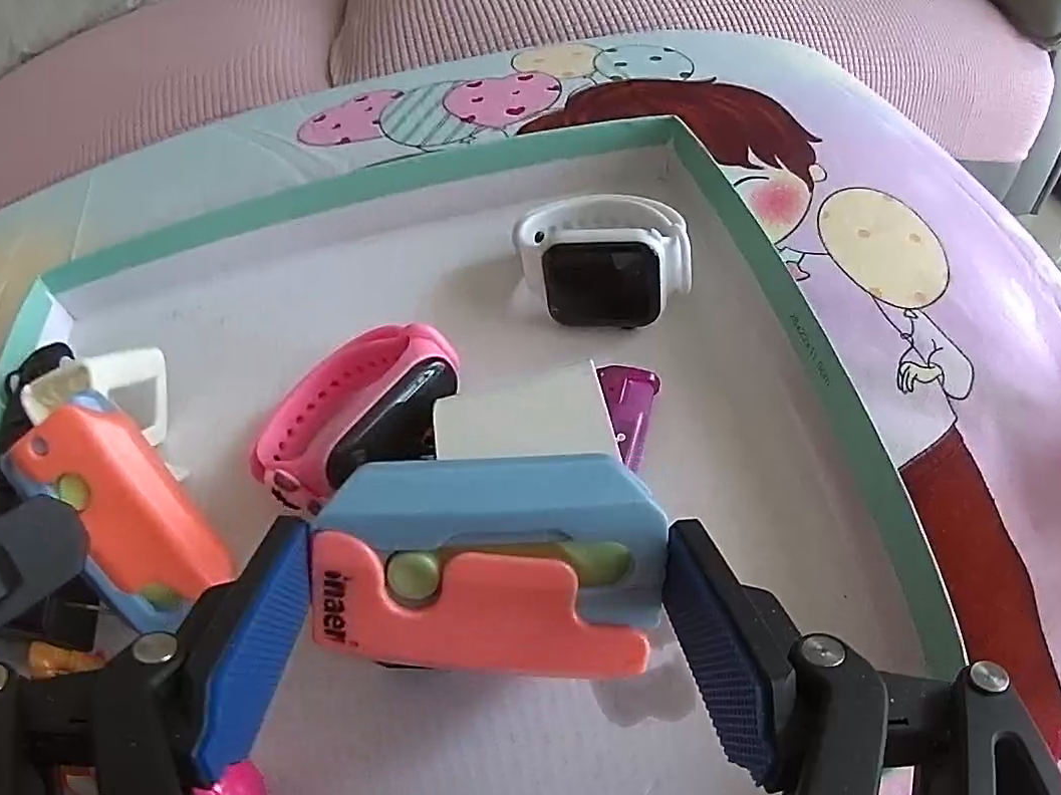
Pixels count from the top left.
Prompt: How wide is the white smartwatch near [605, 259], for grasping purposes (centimeters)? Number only.
Response: 5.6

Prompt: So how far away from us is the pink watch near [365, 405] in this picture (centimeters)? Number only.
Response: 15.7

Prompt: How long would a straight line from the tray near [416, 785] to the pink watch near [365, 405] be (centimeters)? Number only.
Response: 10.0

